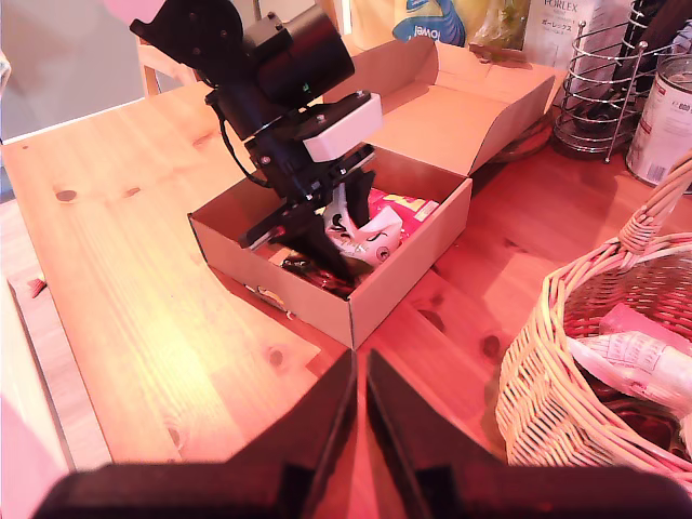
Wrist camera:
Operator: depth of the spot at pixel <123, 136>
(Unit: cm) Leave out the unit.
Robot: 72.2
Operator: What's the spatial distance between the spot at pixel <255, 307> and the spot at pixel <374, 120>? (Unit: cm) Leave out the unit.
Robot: 20.9
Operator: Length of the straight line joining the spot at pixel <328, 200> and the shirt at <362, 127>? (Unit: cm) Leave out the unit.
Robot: not visible
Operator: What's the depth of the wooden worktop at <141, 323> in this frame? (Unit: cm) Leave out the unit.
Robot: 45.9
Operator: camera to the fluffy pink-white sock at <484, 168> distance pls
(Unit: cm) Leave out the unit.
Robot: no fluffy pink-white sock visible
